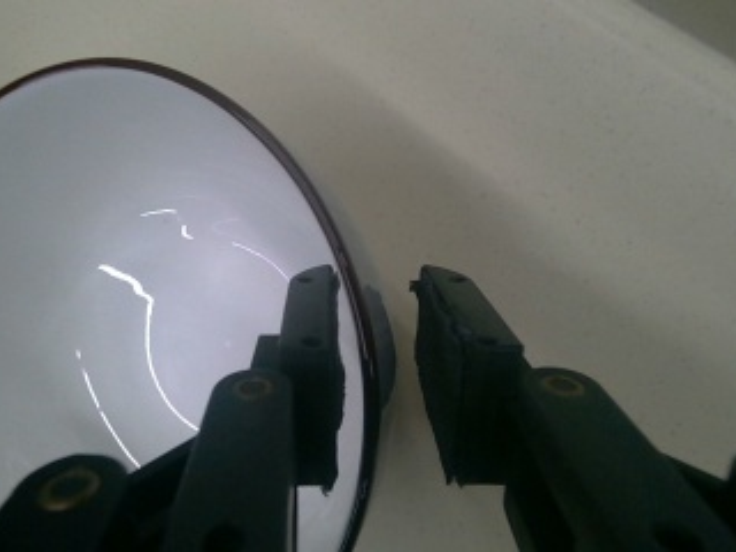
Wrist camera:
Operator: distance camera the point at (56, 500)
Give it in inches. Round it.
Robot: 2 in
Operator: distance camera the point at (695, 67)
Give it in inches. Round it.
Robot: 5 in
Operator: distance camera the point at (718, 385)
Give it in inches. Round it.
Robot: 4 in
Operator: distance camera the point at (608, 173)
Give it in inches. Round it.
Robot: 5 in
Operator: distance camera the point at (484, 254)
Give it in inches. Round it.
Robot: 5 in
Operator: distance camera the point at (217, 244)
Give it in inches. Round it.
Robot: 5 in
